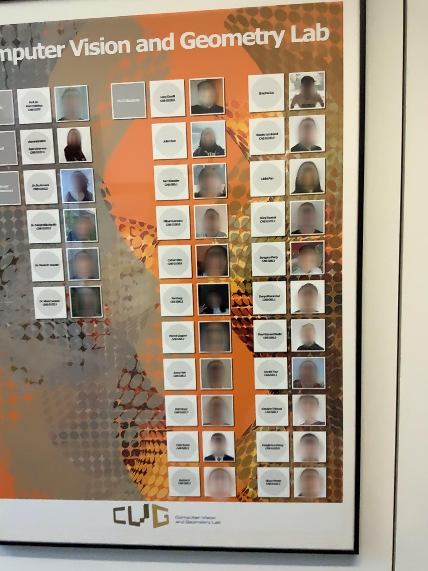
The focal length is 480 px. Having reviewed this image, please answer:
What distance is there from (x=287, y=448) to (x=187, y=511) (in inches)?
11.5

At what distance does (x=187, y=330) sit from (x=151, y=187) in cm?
33

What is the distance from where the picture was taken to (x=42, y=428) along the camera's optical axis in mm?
1156

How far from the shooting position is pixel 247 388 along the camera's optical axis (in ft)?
3.61

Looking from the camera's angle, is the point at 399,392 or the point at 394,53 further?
the point at 399,392

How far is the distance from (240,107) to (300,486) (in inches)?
34.5

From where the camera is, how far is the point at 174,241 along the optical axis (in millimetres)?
1070

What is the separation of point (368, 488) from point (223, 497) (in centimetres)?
35

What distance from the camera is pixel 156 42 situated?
3.35ft

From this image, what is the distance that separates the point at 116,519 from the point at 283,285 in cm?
71

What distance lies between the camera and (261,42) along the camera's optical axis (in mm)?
1004

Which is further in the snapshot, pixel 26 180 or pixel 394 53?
pixel 26 180

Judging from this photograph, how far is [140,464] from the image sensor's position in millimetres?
1145

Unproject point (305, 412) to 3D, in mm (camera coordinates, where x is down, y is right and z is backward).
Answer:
(308, 213, -1099)

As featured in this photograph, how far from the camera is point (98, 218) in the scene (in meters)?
1.08

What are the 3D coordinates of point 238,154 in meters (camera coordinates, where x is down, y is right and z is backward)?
(-0.27, 0.06, -1.04)

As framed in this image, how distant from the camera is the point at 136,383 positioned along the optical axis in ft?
3.67

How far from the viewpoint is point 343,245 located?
3.43ft

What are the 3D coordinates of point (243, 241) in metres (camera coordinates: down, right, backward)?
(-0.09, 0.07, -1.06)

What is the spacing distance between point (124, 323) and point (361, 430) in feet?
2.00
